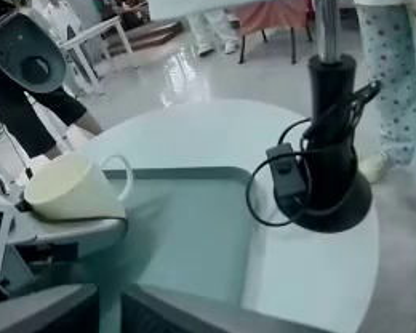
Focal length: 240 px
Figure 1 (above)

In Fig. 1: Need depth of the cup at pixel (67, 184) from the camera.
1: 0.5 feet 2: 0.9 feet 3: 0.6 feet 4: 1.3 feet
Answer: 3: 0.6 feet
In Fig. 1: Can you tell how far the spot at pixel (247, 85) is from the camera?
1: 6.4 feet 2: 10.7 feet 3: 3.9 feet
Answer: 1: 6.4 feet
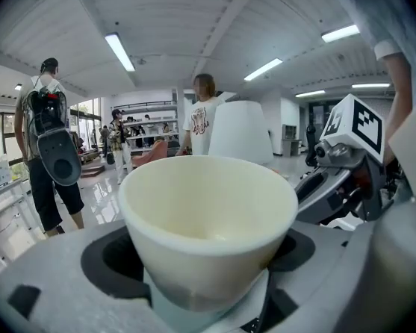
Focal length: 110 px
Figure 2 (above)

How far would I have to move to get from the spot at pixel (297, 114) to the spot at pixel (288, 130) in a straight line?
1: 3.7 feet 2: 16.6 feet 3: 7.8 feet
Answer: 1: 3.7 feet
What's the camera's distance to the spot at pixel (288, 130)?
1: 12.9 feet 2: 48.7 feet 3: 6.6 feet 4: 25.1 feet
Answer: 1: 12.9 feet
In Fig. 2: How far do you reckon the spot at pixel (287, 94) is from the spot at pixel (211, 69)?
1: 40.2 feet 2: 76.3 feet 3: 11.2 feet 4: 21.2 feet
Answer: 3: 11.2 feet
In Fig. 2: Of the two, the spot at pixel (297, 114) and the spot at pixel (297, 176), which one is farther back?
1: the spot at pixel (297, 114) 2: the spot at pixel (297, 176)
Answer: 1: the spot at pixel (297, 114)
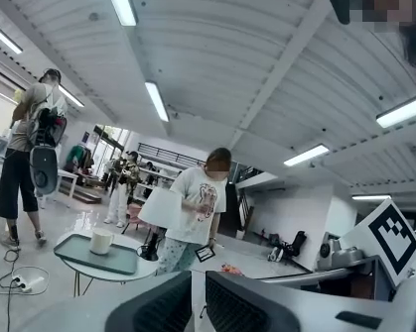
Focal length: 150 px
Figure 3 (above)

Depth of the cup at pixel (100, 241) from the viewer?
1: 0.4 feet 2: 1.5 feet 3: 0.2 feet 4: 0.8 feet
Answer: 2: 1.5 feet
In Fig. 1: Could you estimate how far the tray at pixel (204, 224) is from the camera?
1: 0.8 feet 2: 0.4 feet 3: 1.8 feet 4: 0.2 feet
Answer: 1: 0.8 feet
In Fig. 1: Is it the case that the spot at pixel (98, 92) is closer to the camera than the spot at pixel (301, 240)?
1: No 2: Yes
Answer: 1: No
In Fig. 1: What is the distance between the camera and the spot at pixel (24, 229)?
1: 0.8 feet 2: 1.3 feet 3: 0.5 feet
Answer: 3: 0.5 feet
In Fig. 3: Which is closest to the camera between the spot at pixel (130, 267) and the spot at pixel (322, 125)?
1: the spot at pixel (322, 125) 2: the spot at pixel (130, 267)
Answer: 2: the spot at pixel (130, 267)
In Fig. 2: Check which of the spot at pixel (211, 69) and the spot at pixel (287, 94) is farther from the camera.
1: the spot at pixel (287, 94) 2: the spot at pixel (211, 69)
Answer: 1: the spot at pixel (287, 94)
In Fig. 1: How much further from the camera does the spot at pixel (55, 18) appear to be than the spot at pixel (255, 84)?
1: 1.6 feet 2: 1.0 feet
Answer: 2: 1.0 feet
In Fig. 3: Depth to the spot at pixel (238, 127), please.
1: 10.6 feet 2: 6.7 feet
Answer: 1: 10.6 feet
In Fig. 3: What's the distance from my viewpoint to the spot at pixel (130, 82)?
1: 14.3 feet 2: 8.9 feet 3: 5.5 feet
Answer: 2: 8.9 feet
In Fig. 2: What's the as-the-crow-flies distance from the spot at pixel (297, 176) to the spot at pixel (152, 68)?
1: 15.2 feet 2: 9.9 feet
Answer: 1: 15.2 feet
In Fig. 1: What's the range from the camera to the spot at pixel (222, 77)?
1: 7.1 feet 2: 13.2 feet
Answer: 1: 7.1 feet
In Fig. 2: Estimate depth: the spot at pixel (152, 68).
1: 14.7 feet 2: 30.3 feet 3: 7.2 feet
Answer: 3: 7.2 feet
